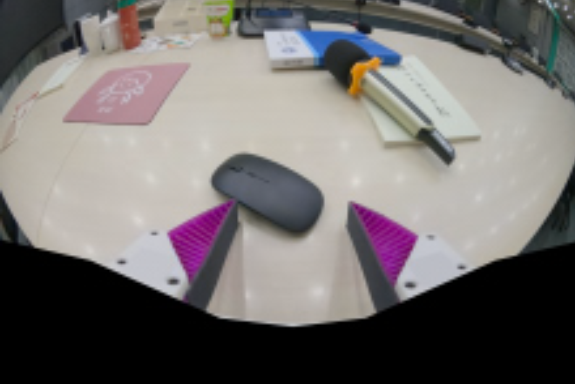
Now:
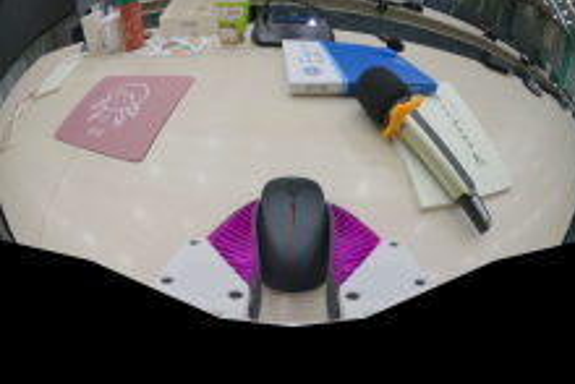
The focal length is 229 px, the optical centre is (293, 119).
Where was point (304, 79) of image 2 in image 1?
[282, 56]
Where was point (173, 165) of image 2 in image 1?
[177, 123]
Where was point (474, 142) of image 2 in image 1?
[437, 99]
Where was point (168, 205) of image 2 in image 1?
[173, 149]
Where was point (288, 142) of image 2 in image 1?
[270, 101]
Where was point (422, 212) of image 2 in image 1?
[386, 148]
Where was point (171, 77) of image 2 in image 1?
[169, 64]
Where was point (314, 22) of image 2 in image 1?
[293, 15]
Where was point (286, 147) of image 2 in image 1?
[268, 104]
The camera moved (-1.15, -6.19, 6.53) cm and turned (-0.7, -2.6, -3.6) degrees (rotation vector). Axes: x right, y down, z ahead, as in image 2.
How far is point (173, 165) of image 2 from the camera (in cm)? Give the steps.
In image 1: (177, 123)
Lens distortion: too large to triangulate
Depth by eye ≈ 23.6 cm
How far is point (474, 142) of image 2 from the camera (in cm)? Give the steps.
In image 1: (437, 99)
Lens distortion: too large to triangulate
Depth by eye ≈ 28.9 cm
